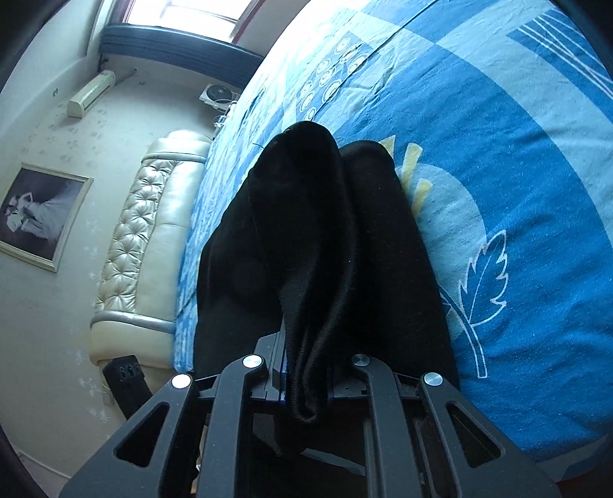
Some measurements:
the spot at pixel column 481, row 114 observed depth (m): 0.077
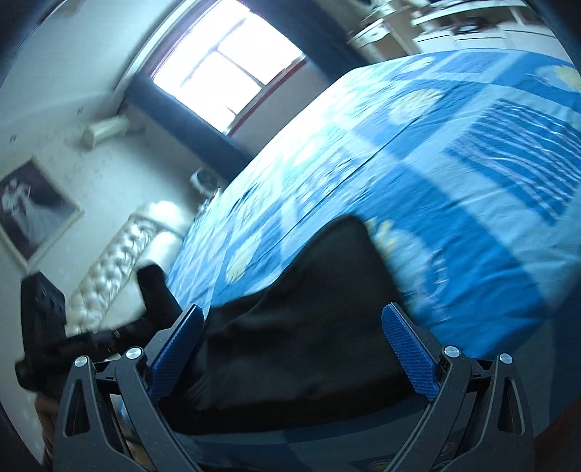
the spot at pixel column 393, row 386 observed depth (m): 0.096
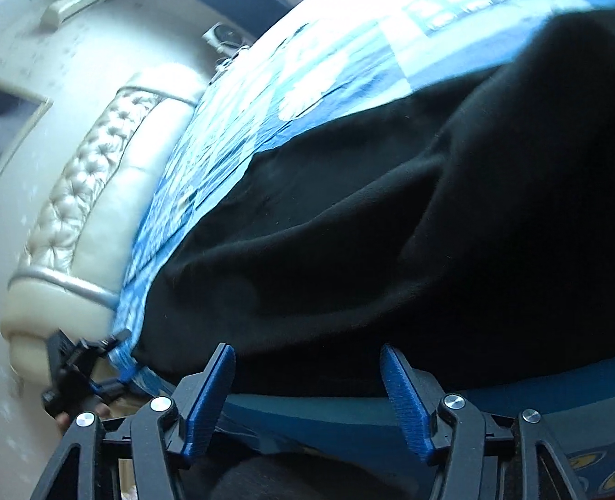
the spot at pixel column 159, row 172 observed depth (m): 1.230
